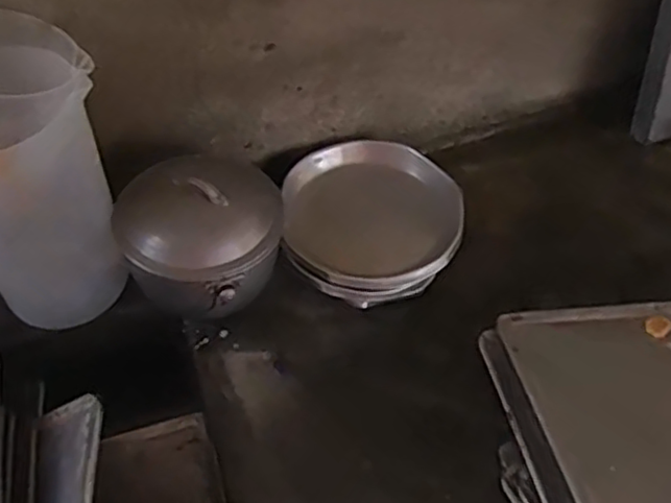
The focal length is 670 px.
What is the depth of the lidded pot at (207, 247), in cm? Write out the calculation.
Endpoints: (112, 230), (283, 230)
Real size ≈ 17.6 cm
Apparent size = 283 − 112 = 171 px
Distance from the camera = focal length × real size ÷ apparent size = 670 × 17.6 ÷ 171 = 69.0 cm
